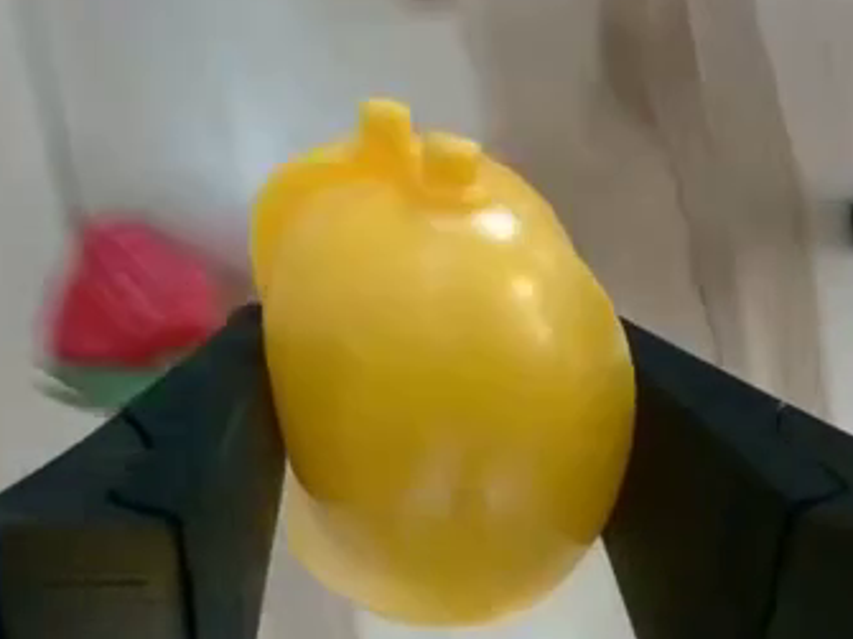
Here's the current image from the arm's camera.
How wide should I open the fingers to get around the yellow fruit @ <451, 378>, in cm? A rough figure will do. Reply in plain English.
Just about 4 cm.
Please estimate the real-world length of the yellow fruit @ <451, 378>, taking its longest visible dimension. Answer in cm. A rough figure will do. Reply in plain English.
Approximately 5 cm.
